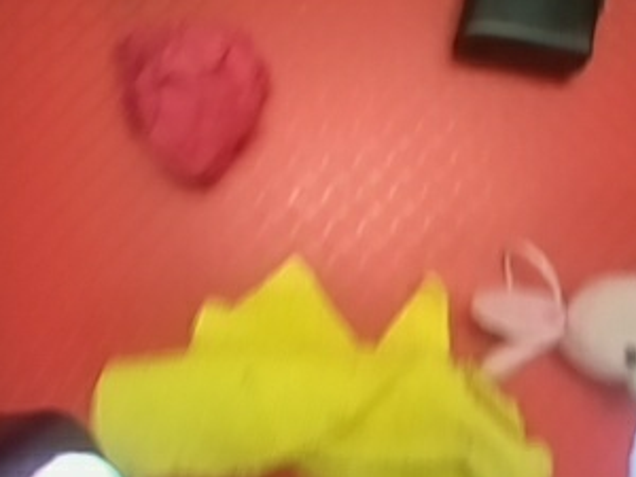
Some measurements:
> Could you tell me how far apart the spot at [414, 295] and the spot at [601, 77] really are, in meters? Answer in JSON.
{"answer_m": 0.110}
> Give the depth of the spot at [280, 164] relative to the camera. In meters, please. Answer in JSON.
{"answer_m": 0.251}
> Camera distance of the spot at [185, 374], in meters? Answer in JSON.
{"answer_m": 0.224}
